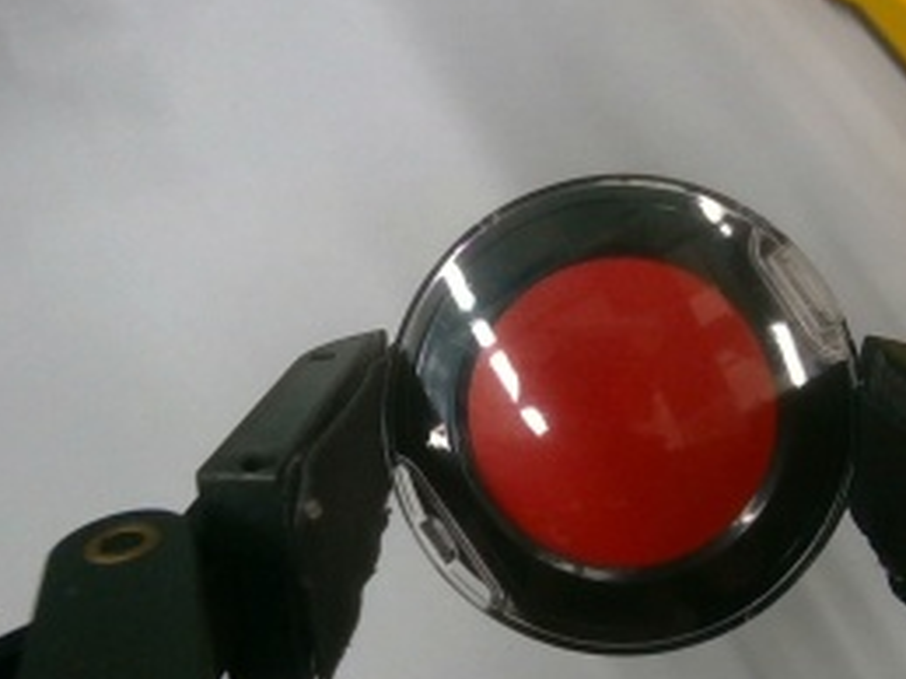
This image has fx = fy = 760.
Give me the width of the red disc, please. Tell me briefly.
Edge to edge, the red disc spans 0.033m.
